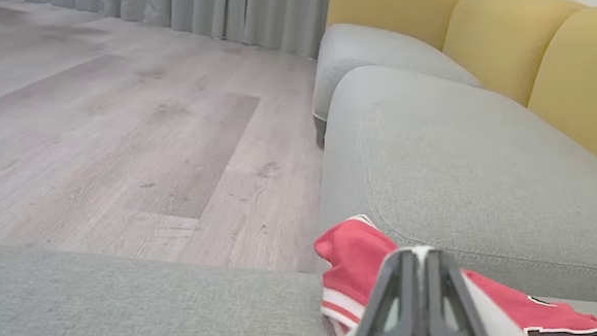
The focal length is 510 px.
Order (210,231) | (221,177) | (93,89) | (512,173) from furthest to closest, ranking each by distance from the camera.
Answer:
(93,89), (221,177), (210,231), (512,173)

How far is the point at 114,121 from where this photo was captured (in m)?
1.744

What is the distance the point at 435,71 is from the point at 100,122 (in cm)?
105.1

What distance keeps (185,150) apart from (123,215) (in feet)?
1.422

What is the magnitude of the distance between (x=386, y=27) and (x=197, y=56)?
0.996 meters

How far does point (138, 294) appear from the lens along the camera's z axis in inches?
12.86

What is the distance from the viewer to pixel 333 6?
2.748 m

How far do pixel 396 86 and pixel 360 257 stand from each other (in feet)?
3.035

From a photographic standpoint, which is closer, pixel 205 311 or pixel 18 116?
pixel 205 311

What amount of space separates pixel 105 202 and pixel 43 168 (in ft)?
0.747

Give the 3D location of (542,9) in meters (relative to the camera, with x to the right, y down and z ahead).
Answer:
(0.794, -0.529, 1.585)

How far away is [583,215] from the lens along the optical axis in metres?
0.592

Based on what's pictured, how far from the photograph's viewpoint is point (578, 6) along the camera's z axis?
1.448m

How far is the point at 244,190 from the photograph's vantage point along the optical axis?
1396mm

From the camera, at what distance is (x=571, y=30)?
134.4 cm

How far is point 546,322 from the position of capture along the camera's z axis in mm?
266

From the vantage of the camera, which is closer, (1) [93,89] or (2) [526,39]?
(2) [526,39]

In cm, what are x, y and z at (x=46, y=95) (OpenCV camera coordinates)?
(-79.5, -22.6, 187.9)

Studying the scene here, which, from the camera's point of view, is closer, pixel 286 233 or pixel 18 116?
pixel 286 233

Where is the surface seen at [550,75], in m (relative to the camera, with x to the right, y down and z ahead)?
(0.733, -0.281, 1.402)

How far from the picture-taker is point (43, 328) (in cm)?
29.0

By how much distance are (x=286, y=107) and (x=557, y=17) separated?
1.138 m

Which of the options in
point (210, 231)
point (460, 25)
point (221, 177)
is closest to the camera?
point (210, 231)
